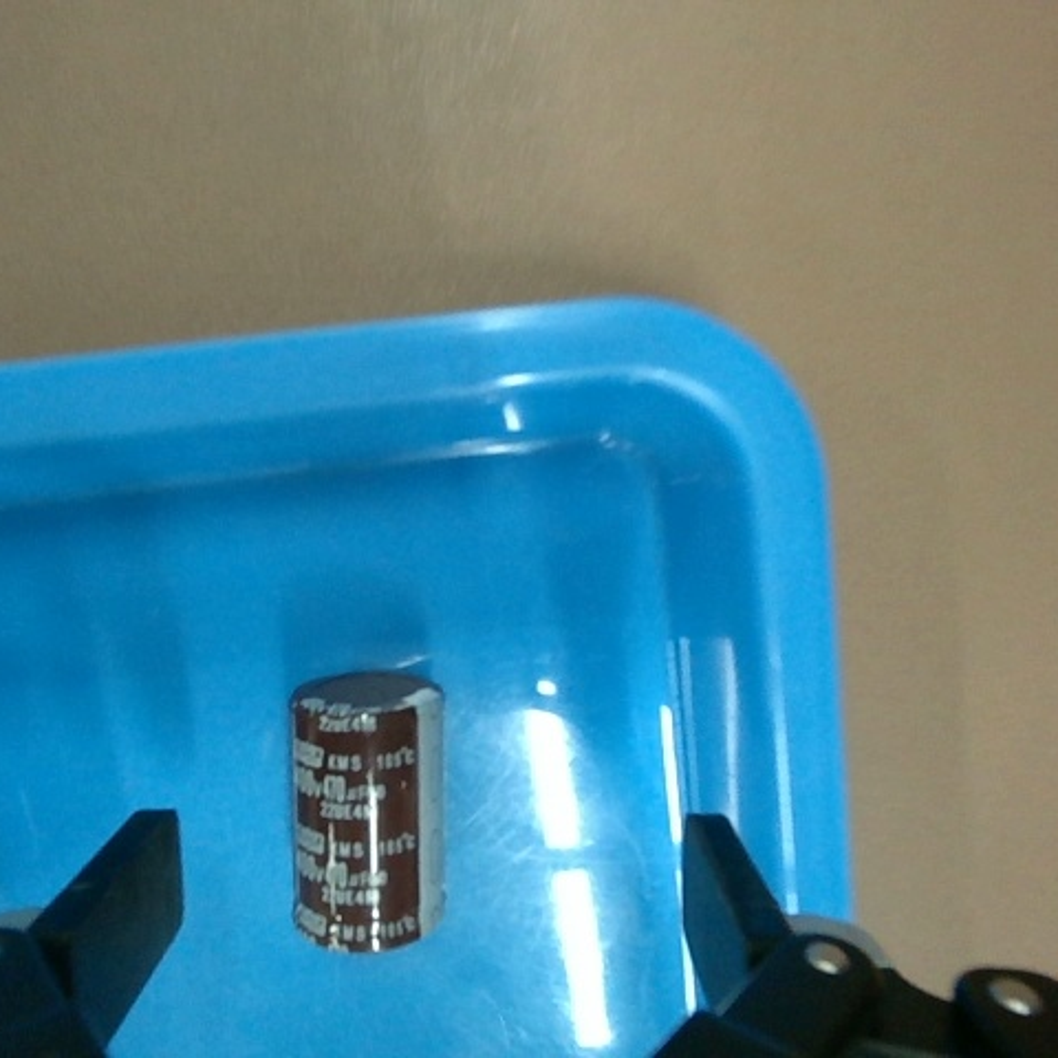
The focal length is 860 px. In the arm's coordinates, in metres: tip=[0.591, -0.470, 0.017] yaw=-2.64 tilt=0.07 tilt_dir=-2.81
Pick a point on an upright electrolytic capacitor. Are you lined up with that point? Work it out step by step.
Upright electrolytic capacitor: pixel (366, 812)
Where the gripper would land: (431, 861)
Gap right in the picture ≈ -0.011 m
Gap up in the picture ≈ 0.015 m
Picture right, in the arm's axes = (cos(yaw), sin(yaw)) = (cos(-2.64), sin(-2.64)) = (-0.877, -0.481)
Picture up, in the arm's axes = (-sin(yaw), cos(yaw)) = (0.481, -0.877)
Move = gap right × picture right + gap up × picture up = -0.011 × (-0.877, -0.481) + 0.015 × (0.481, -0.877) = (0.017, -0.008) m
Goal = tip + move = (0.591, -0.470) + (0.017, -0.008) = (0.608, -0.478) m
Distance to move = √(0.017² + (-0.008)²) = 0.019 m
Lined up (within 0.02 m)? 0.019 < 0.02, so yes
